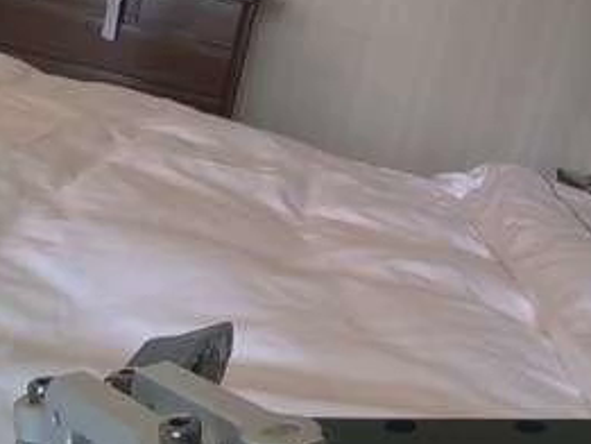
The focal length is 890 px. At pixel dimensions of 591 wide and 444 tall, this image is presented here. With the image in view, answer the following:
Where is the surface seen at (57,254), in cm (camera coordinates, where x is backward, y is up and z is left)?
(-80.9, -2.7, 20.5)

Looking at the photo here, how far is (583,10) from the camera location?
3691mm

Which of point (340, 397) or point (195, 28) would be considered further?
point (195, 28)

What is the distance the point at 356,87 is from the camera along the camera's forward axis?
378.4 centimetres

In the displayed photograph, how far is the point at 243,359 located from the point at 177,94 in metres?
2.704

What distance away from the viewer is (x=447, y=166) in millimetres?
3867

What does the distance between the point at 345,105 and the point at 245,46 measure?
680mm

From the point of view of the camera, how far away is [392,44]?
12.260 feet

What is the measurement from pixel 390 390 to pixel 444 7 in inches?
127.54

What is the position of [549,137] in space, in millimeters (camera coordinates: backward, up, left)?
(-3832, 376, -1128)

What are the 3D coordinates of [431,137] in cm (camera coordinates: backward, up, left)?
(-383.6, 37.4, -59.8)

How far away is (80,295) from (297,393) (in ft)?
0.678

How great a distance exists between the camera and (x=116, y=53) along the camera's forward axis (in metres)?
3.261

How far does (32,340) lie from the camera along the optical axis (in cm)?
64.0

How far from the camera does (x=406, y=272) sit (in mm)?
993

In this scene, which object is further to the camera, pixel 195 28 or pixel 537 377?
pixel 195 28

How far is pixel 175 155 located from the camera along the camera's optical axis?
1353 mm

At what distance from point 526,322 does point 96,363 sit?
19.66 inches

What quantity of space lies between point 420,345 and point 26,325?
1.056 ft

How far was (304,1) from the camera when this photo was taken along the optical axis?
369.3cm
